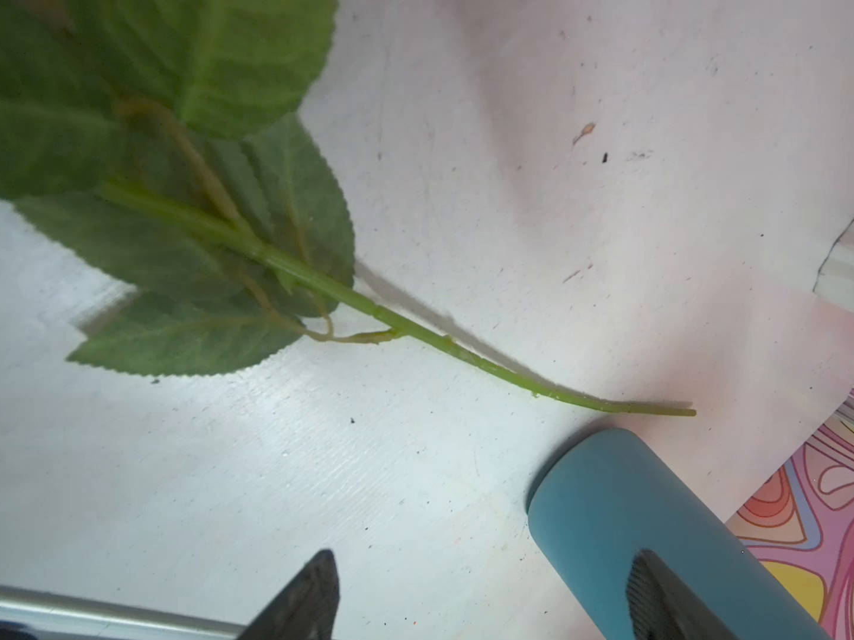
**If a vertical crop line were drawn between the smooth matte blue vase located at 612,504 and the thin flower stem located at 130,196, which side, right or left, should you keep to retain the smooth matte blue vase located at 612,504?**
right

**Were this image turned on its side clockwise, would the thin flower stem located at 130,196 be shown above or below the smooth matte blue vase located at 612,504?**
above

